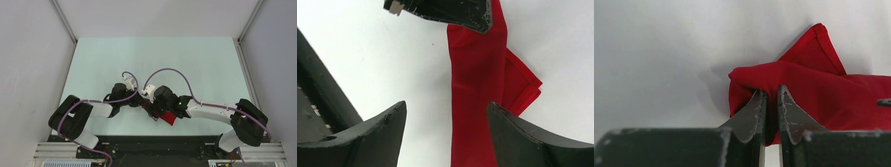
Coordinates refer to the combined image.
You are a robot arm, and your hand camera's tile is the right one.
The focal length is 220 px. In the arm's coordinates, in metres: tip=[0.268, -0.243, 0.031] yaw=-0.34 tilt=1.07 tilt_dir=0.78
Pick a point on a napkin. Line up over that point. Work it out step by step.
Napkin: at (836, 96)
Going straight down, the gripper lands at: (752, 88)
Error right in the picture ≈ 0.067 m
Error up in the picture ≈ -0.009 m
Picture right, in the arm's axes = (cos(yaw), sin(yaw)) = (cos(-0.34), sin(-0.34)) = (0.943, -0.333)
Picture up, in the arm's axes = (-sin(yaw), cos(yaw)) = (0.333, 0.943)
Move = error right * picture right + error up * picture up = 0.067 * (0.943, -0.333) + (-0.009) * (0.333, 0.943) = (0.060, -0.031) m
Goal = tip + move = (0.268, -0.243) + (0.060, -0.031) = (0.328, -0.274) m
Distance to move = sqrt(0.060^2 + (-0.031)^2) = 0.068 m
Lined up to begin with (within 0.02 m)? 0.068 >= 0.02, so no
